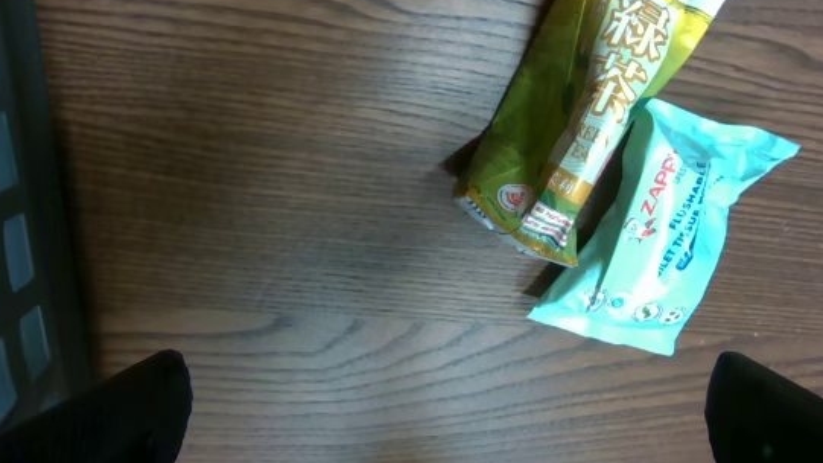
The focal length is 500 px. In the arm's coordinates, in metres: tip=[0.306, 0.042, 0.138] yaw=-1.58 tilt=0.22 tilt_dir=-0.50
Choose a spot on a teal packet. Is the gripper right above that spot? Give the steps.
Teal packet: at (659, 239)
Where the gripper would land: (406, 194)
Gap right in the picture ~ 0.111 m
Gap up in the picture ~ -0.015 m
Picture right, in the arm's axes = (cos(yaw), sin(yaw)) = (cos(-1.58), sin(-1.58)) = (-0.009, -1.000)
Picture up, in the arm's axes = (-sin(yaw), cos(yaw)) = (1.000, -0.009)
Move = gap right * picture right + gap up * picture up = 0.111 * (-0.009, -1.000) + (-0.015) * (1.000, -0.009) = (-0.016, -0.111) m
Target = tip + move = (0.306, 0.042) + (-0.016, -0.111) = (0.290, -0.069) m
Distance to move = sqrt((-0.016)**2 + (-0.111)**2) = 0.112 m
Lined up (within 0.02 m)? 0.112 >= 0.02, so no
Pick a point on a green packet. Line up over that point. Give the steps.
Green packet: at (598, 96)
Where the gripper would land: (406, 194)
Gap right in the picture ~ 0.066 m
Gap up in the picture ~ 0.049 m
Picture right, in the arm's axes = (cos(yaw), sin(yaw)) = (cos(-1.58), sin(-1.58)) = (-0.009, -1.000)
Picture up, in the arm's axes = (-sin(yaw), cos(yaw)) = (1.000, -0.009)
Move = gap right * picture right + gap up * picture up = 0.066 * (-0.009, -1.000) + 0.049 * (1.000, -0.009) = (0.048, -0.066) m
Target = tip + move = (0.306, 0.042) + (0.048, -0.066) = (0.354, -0.024) m
Distance to move = sqrt(0.048**2 + (-0.066)**2) = 0.082 m
Lined up to begin with (within 0.02 m)? 0.082 >= 0.02, so no
